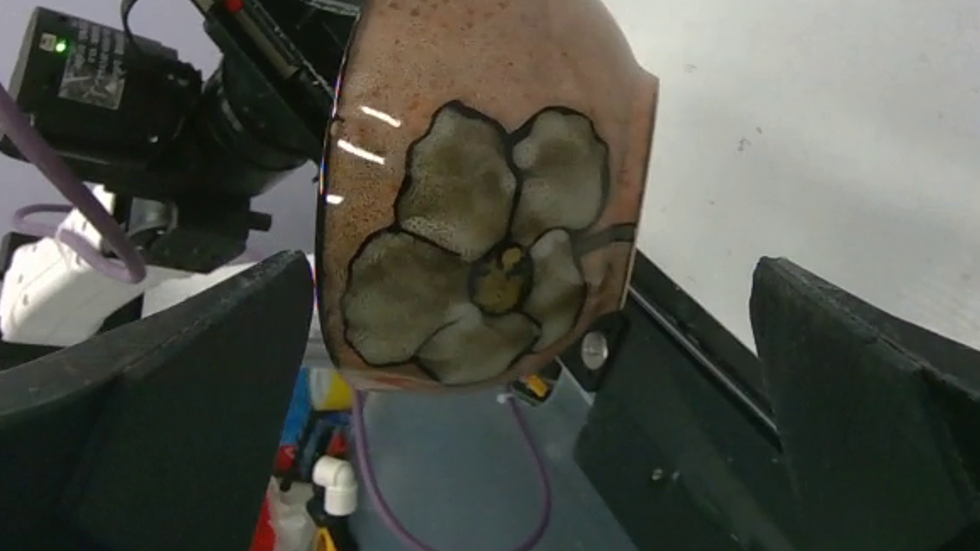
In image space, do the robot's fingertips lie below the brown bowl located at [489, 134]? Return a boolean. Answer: true
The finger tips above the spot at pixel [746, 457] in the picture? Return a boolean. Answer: true
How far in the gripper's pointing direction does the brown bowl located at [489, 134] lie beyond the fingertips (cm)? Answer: 2.3 cm
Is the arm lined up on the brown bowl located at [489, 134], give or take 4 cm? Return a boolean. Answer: true
